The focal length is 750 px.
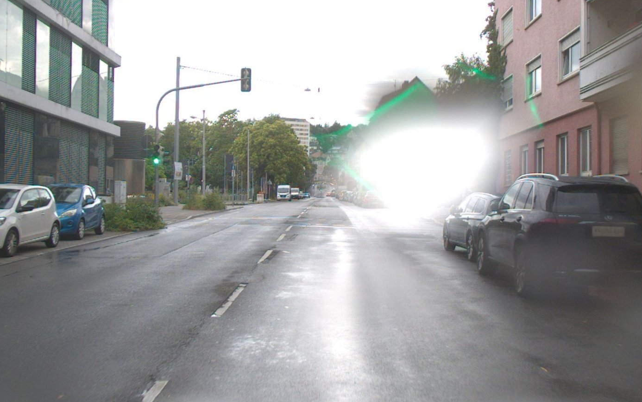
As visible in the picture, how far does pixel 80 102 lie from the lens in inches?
1373

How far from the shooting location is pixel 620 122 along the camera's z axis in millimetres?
20360

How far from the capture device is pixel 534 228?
10.7m

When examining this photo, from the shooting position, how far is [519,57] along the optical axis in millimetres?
30734

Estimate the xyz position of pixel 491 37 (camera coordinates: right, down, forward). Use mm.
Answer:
(8103, -7403, 35168)

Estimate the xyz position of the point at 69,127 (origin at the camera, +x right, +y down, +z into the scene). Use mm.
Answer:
(-11128, -3116, 33494)

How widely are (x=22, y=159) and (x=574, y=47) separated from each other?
2042 cm

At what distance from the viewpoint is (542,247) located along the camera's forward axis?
10295mm

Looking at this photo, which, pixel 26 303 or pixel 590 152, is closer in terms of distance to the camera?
pixel 26 303

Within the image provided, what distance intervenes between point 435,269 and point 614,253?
15.6ft

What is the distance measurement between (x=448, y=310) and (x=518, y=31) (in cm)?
2362

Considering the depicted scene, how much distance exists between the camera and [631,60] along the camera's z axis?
17.9 m

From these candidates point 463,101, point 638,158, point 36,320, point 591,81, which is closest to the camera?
point 36,320

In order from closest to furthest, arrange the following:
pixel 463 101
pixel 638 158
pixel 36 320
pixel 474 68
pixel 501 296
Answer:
pixel 36 320 → pixel 501 296 → pixel 638 158 → pixel 463 101 → pixel 474 68

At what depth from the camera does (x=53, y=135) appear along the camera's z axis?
31.6 m

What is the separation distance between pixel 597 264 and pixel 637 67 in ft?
29.8

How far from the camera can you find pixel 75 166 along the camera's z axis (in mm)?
34319

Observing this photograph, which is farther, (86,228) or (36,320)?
(86,228)

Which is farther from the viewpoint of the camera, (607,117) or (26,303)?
(607,117)

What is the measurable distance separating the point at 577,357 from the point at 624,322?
100 inches

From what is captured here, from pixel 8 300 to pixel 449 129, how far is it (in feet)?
177

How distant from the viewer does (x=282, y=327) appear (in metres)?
8.25

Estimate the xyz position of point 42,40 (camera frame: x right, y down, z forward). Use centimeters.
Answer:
(-1112, -613, 3018)
